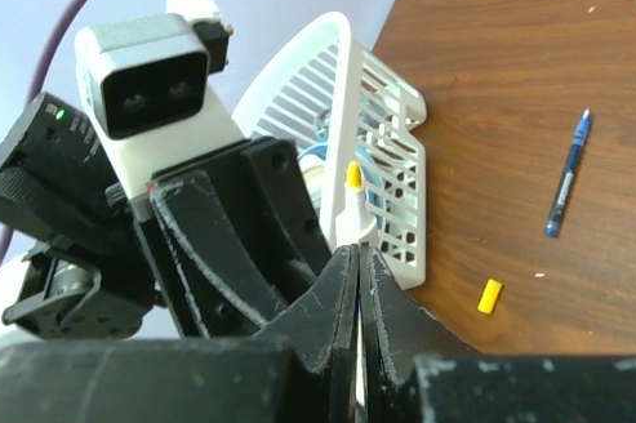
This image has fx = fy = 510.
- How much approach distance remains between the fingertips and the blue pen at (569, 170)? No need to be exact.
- 22 cm.
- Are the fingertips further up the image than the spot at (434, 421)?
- Yes.
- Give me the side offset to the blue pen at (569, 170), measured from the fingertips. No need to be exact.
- 18 cm right.
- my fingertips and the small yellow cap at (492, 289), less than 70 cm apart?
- Yes.
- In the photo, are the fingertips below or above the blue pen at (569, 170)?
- Below.
